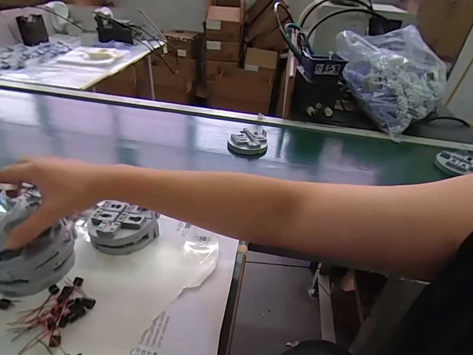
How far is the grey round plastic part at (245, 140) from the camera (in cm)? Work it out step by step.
Edge pixels: (227, 142), (267, 142)
True size ≈ 10.4 cm
Size in pixels = 267 - 227 = 40 px
Focal length ≈ 310 px
Depth = focal length · true size / size in pixels = 310 · 10.4 / 40 = 80.6 cm
